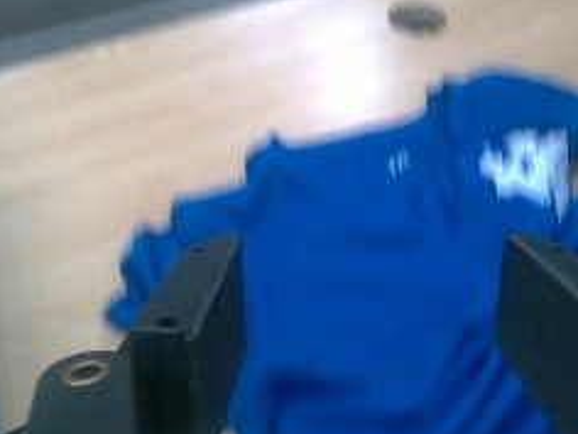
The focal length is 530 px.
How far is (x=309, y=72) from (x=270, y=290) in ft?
0.623

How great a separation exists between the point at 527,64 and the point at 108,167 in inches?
12.24

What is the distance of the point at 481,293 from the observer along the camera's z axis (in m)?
0.273

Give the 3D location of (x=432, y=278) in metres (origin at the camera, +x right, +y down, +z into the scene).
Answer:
(0.077, 0.033, 0.280)

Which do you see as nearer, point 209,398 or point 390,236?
point 209,398

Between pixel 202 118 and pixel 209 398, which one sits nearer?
pixel 209 398

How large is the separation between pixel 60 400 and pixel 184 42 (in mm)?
400

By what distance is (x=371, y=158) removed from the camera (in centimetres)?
33.5

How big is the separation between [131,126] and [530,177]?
10.15 inches

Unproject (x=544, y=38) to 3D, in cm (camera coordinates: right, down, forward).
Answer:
(20.4, -14.3, 41.9)

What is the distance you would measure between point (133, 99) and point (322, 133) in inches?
5.41

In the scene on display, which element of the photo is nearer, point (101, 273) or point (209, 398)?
point (209, 398)

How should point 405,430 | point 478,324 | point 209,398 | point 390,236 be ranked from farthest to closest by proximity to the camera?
point 390,236 → point 478,324 → point 405,430 → point 209,398

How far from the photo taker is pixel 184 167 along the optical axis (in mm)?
340

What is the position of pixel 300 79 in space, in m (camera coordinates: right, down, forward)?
(0.009, -0.100, 0.393)

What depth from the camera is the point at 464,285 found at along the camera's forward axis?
276mm

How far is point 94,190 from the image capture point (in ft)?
1.086

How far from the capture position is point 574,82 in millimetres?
383

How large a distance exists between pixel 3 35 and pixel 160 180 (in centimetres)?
133.3

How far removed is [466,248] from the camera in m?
0.291

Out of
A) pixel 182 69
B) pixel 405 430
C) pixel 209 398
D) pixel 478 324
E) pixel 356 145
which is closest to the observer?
pixel 209 398

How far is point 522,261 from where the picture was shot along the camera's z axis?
0.300ft

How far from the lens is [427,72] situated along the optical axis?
1.294 feet
